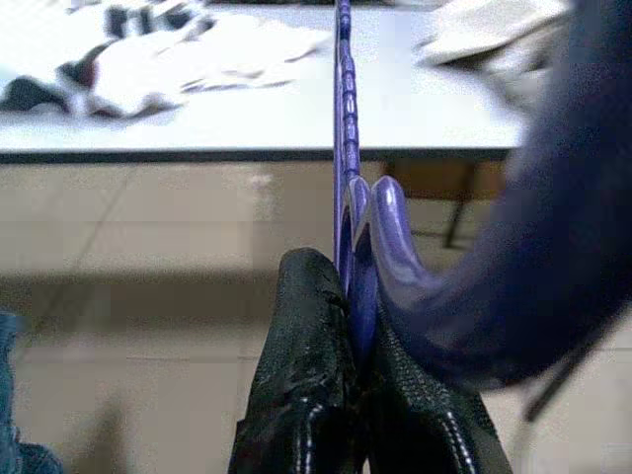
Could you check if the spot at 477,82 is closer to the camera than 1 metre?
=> Yes.
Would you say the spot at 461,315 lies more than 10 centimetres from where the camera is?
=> No.
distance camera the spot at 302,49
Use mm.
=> Approximately 552 millimetres.
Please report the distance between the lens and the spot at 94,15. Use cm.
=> Approximately 49.0 centimetres.
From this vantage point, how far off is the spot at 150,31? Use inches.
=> Approximately 19.7 inches.
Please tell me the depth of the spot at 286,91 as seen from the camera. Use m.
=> Approximately 0.448 metres.
